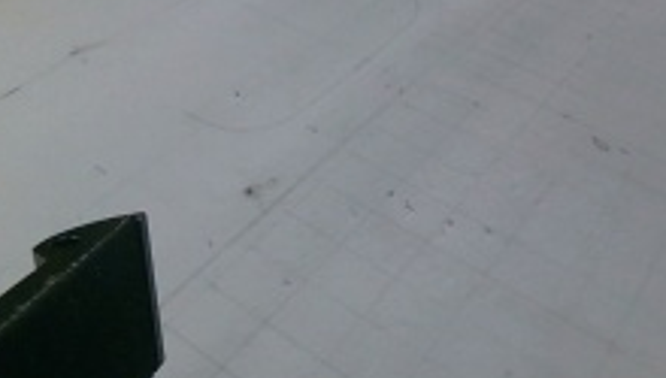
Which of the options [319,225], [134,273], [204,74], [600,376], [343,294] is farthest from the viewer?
[204,74]

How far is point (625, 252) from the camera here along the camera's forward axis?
0.753 feet

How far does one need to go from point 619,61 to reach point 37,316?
0.996 ft

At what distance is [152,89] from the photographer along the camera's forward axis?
0.291 meters

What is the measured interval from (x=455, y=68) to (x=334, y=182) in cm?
9.4

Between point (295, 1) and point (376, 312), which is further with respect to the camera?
point (295, 1)

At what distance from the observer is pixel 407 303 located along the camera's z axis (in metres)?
0.215

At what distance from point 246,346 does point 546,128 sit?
157 mm

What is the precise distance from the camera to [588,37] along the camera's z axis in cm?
32.6

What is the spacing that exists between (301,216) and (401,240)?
3.7 cm

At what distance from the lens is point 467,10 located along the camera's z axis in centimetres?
33.9

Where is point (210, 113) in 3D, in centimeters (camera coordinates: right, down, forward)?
(-5.0, -3.1, 28.1)

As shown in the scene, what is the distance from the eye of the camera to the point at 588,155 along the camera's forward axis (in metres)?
0.265

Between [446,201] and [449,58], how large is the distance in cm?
9.2

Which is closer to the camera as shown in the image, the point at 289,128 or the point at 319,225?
the point at 319,225

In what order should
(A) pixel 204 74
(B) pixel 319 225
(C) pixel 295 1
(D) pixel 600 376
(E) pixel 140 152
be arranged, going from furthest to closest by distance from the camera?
(C) pixel 295 1 → (A) pixel 204 74 → (E) pixel 140 152 → (B) pixel 319 225 → (D) pixel 600 376

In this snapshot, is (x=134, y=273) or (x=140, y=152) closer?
(x=134, y=273)

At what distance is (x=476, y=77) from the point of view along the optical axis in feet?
0.985

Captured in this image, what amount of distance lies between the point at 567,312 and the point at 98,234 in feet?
0.547

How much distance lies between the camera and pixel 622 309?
0.212 metres

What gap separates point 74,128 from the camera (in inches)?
10.78

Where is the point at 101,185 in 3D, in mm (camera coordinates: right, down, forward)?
(-84, -1, 252)

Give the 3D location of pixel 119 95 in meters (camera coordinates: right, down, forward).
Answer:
(-0.089, -0.039, 0.289)
